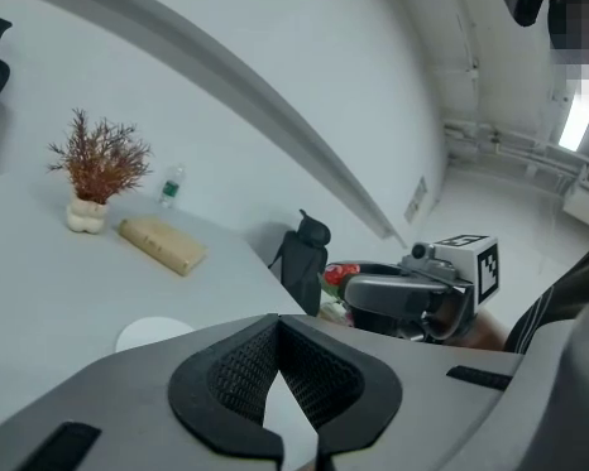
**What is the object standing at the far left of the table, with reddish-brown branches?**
It is a dried-looking plant in a small pot.

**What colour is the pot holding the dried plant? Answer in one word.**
White

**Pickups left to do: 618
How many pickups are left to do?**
There are 618 pickups left to do.

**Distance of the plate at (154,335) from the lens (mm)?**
Roughly 235 mm from the viewpoint.

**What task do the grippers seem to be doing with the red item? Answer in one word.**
Grasping

